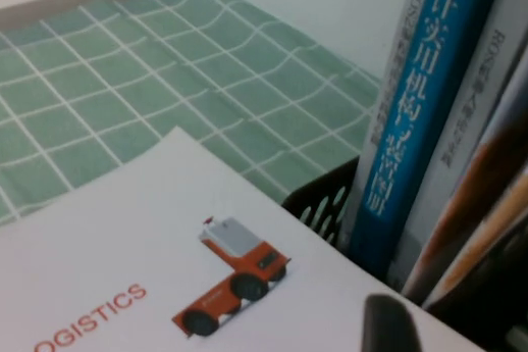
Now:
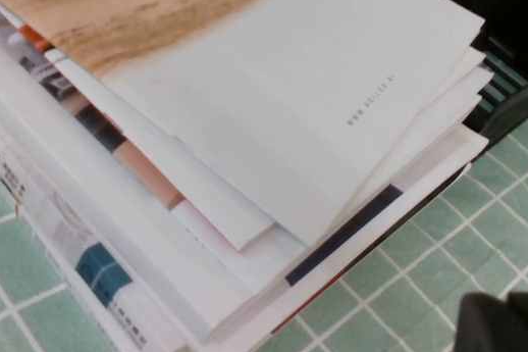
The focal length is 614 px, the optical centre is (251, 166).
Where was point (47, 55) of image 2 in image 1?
out of view
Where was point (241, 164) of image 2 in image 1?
out of view
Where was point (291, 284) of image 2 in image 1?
out of view
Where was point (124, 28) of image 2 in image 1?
out of view
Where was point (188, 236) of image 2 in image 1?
out of view
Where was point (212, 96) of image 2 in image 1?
out of view
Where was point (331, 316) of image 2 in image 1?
out of view
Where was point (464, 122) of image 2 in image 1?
out of view
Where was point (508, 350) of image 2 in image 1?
on the gripper
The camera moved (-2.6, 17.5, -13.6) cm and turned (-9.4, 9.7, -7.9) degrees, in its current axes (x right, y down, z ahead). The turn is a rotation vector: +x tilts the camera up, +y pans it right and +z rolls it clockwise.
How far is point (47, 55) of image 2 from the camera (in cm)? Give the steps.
Same point in image 1: out of view, so can't triangulate
Depth ~ 24.7 cm
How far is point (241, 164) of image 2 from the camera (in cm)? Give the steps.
Same point in image 1: out of view, so can't triangulate
Depth ~ 24.0 cm
